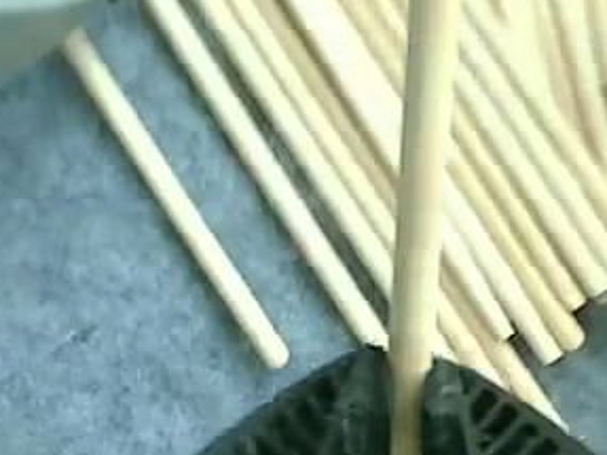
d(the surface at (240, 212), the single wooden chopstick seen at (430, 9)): 0.124 m
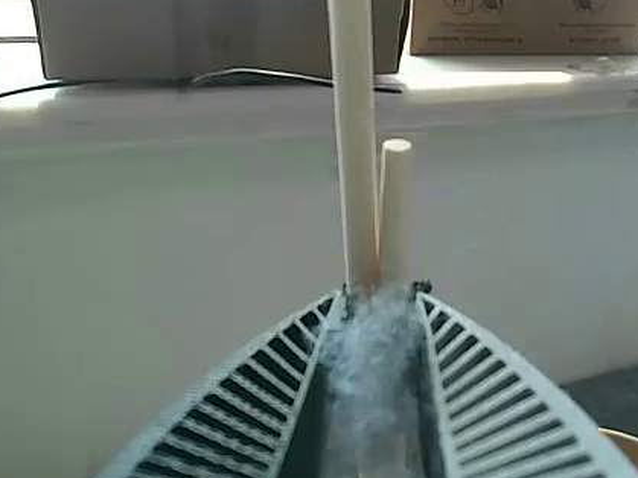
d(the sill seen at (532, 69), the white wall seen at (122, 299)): 0.295 m
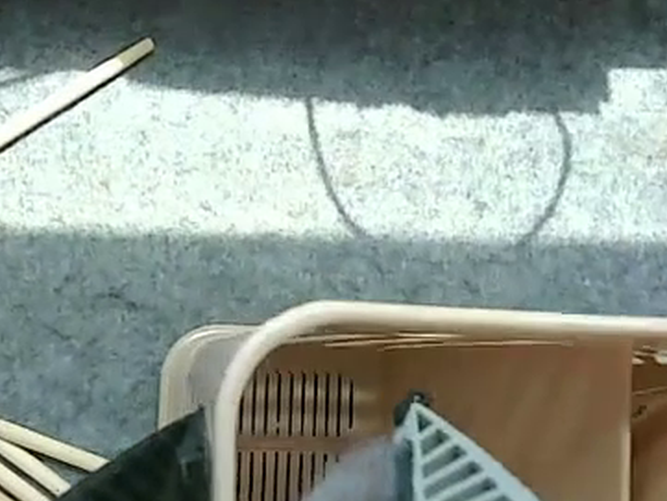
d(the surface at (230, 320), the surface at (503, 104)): 0.135 m
